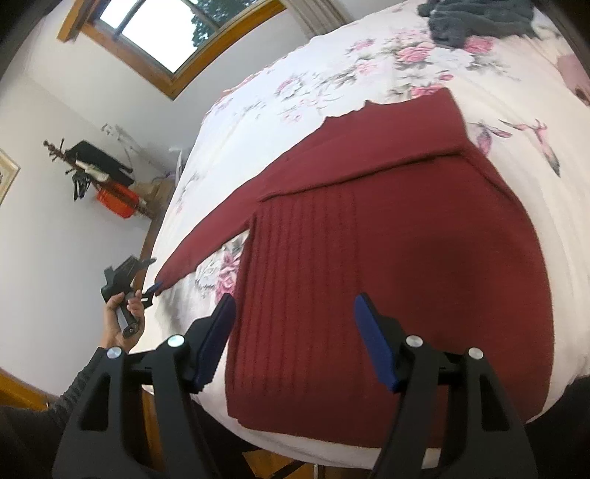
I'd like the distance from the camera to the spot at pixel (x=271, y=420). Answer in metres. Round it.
0.26 m

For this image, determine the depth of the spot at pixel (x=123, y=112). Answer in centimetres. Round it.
169 cm

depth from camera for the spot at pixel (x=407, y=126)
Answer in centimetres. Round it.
34 cm

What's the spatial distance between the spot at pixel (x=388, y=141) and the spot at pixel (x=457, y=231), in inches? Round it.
8 in

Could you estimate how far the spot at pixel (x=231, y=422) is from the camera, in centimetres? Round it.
30 cm

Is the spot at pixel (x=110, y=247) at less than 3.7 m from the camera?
yes

